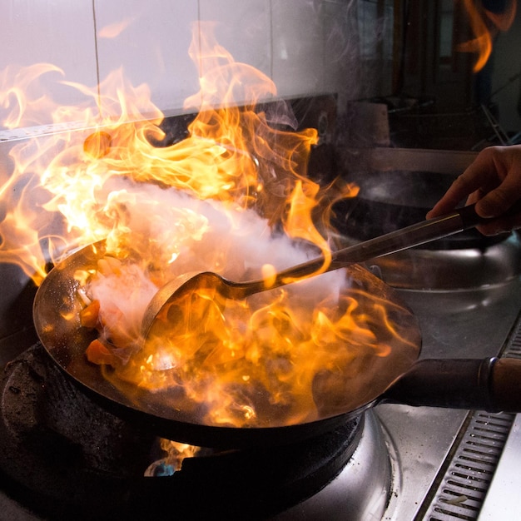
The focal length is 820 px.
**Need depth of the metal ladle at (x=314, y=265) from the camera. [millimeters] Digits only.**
765

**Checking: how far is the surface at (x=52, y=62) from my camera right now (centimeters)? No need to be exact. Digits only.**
88

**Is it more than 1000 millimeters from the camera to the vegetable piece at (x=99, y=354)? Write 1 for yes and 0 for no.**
0

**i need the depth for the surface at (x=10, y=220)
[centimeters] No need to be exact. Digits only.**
85

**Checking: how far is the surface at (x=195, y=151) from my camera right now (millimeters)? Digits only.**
1016

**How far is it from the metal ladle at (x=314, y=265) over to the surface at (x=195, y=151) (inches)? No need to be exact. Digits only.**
12

